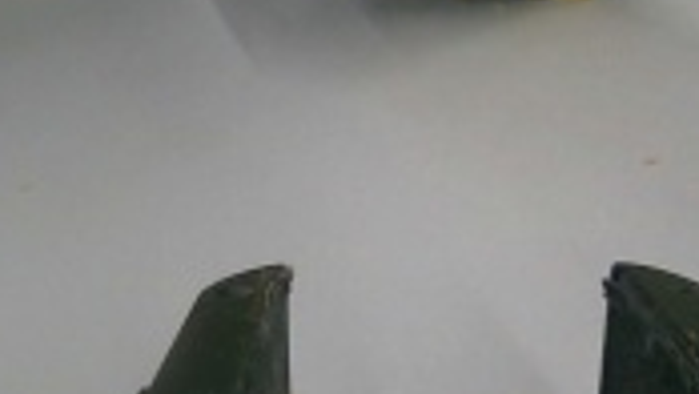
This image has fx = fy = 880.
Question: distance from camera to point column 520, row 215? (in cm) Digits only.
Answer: 20

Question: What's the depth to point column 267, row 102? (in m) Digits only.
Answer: 0.24

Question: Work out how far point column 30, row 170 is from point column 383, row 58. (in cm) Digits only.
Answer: 10

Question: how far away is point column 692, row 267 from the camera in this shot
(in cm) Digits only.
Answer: 19

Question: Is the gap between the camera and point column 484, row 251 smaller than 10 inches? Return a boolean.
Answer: true

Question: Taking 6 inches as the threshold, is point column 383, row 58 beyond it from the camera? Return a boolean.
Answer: true

